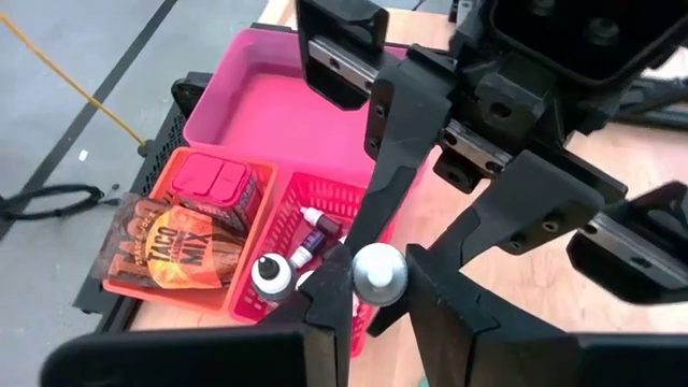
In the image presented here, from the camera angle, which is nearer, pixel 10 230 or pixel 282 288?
pixel 282 288

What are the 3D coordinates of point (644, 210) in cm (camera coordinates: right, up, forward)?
(10.5, -0.5, 12.2)

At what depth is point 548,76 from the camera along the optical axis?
0.11 m

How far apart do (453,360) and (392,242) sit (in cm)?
30.2

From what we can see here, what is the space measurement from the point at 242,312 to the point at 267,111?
263 mm

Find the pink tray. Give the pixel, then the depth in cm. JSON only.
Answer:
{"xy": [269, 108], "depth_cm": 45.1}

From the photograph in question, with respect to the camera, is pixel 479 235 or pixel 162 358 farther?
pixel 479 235

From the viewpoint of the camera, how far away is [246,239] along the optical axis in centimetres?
33.5

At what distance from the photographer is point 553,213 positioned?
11.3 cm

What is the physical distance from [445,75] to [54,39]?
2.41 meters

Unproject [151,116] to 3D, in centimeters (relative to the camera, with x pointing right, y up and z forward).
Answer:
(-87.1, 35.8, 153.5)

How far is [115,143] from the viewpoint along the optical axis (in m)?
1.48

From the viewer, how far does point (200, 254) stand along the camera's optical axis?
1.044 feet

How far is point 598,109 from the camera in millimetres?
112

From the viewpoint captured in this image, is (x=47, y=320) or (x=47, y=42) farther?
(x=47, y=42)

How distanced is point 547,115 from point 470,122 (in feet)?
0.09

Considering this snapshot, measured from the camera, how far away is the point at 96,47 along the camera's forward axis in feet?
5.78

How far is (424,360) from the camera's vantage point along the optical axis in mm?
87
